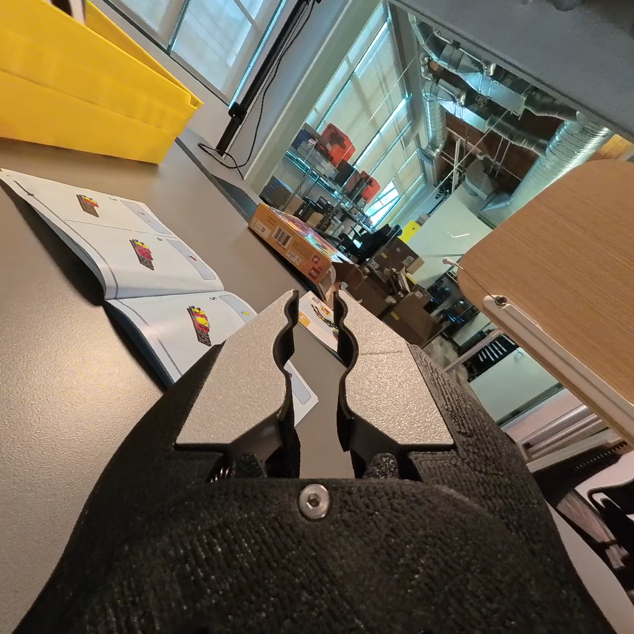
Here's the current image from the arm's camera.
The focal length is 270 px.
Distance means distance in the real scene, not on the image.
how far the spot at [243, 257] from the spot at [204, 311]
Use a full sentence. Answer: In the real scene, the spot at [243, 257] and the spot at [204, 311] are separated by 16.2 centimetres, point to point.
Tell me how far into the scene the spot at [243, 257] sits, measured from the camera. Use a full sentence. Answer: The camera is separated from the spot at [243, 257] by 34.5 centimetres.
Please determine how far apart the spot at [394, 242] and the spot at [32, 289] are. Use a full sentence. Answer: Between the spot at [394, 242] and the spot at [32, 289], the distance is 421.7 centimetres.
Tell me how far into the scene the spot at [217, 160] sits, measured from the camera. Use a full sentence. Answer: The spot at [217, 160] lies at roughly 63.9 centimetres from the camera.
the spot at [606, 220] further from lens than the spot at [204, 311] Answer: Yes.
